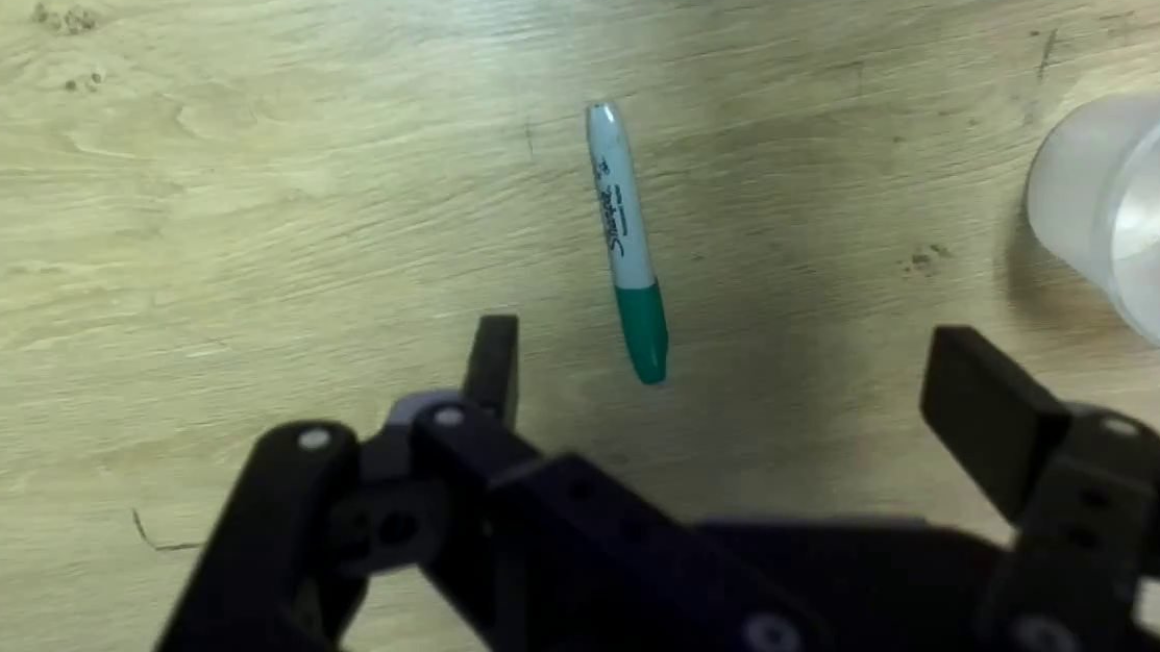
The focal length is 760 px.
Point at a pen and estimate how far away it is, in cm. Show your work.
Position in the image: (628, 224)
Edge pixels: (596, 103), (656, 383)
Span in the image = √((656 − 596)² + (383 − 103)²) = 286 px
Actual span ≈ 14.3 cm
Depth = focal length × actual span / span in the image = 760 × 14.3 / 286 = 38.0 cm
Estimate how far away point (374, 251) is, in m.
0.366
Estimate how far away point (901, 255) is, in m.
0.377
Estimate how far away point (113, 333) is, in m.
0.374
